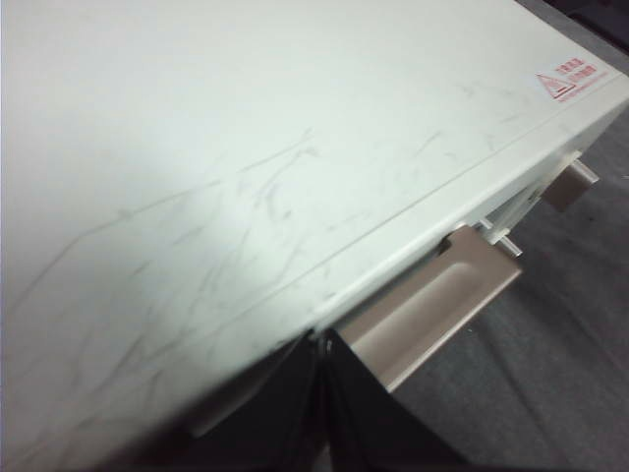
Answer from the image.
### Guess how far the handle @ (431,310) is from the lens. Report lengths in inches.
It's about 5.8 inches away.

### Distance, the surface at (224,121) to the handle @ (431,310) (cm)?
~9.6 centimeters

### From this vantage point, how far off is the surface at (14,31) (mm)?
Close to 164 millimeters.

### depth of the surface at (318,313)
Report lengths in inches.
Looks like 4.9 inches.

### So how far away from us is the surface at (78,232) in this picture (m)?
Its depth is about 0.123 meters.

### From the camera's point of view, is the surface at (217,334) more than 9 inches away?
no

